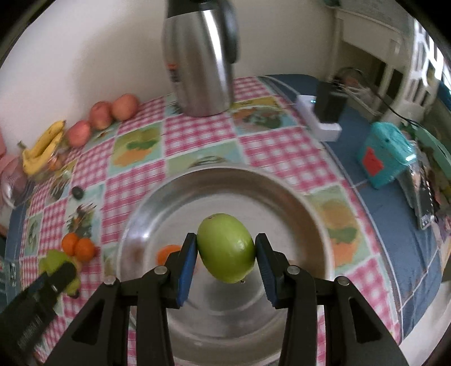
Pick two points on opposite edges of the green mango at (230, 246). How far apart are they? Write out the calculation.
Actual size ≈ 3.6 cm
Edge pixels: (201, 259), (251, 237)
Size in the image = √((251 − 201)² + (259 − 237)²) = 55 px
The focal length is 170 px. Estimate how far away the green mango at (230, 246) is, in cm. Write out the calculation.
Distance from the camera = focal length × actual size / size in the image = 170 × 3.6 / 55 = 11.1 cm
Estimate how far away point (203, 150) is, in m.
0.267
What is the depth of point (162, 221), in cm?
20.9
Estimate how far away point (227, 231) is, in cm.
10.6
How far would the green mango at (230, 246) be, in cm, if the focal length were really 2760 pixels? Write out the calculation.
Distance from the camera = focal length × actual size / size in the image = 2760 × 3.6 / 55 = 180.7 cm
